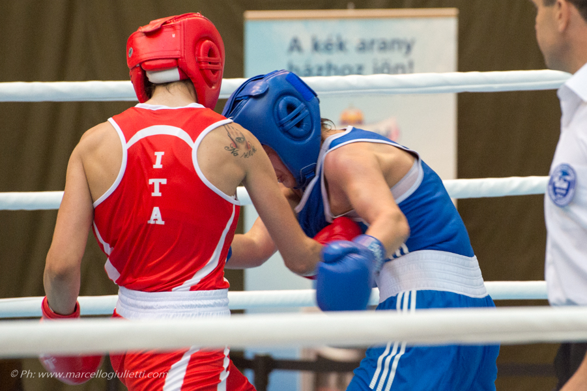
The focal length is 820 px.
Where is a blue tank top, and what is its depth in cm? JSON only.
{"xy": [414, 204], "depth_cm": 203.1}
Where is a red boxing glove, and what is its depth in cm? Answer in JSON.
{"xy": [68, 363], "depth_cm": 192.2}
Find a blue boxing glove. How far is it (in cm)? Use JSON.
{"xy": [348, 273], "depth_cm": 171.8}
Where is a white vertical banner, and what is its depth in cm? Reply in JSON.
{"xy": [369, 57], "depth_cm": 371.8}
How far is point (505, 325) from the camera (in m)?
1.30
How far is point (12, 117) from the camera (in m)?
3.86
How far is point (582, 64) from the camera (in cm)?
165.2
